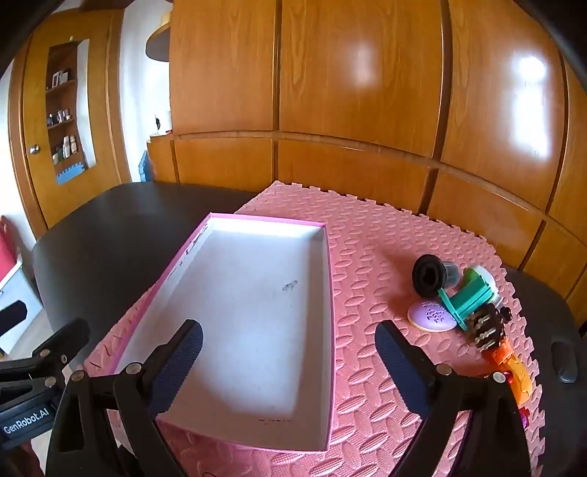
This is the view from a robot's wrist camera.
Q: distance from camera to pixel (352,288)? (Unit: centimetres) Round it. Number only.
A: 28
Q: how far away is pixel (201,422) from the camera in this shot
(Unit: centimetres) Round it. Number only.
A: 14
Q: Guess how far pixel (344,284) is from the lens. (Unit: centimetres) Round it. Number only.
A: 28
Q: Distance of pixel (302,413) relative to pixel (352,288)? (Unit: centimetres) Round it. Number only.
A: 17
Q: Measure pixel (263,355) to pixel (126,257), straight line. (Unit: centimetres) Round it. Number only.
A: 32
